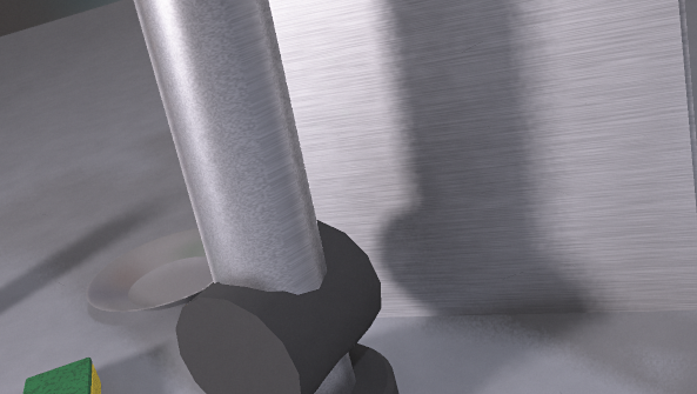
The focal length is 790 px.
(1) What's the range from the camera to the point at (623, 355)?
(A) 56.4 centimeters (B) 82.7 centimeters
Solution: (A)
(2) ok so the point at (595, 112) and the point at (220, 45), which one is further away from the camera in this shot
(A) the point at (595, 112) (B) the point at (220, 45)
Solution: (A)
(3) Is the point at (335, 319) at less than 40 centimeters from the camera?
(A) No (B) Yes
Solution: (A)
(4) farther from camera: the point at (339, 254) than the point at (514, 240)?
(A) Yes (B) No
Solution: (B)
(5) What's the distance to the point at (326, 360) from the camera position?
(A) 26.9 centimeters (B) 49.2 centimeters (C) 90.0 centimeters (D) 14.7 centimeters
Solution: (B)
